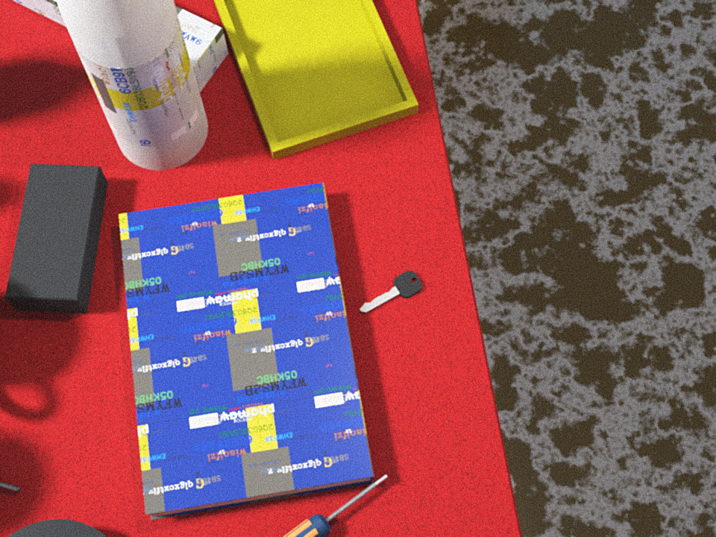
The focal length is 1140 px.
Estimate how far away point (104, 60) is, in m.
0.79
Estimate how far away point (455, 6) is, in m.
2.03
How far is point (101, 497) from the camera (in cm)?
82.5
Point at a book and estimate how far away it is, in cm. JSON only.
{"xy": [241, 353], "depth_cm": 84.4}
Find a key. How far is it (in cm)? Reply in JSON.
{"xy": [400, 289], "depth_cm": 88.0}
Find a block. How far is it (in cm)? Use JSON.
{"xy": [57, 239], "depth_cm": 87.4}
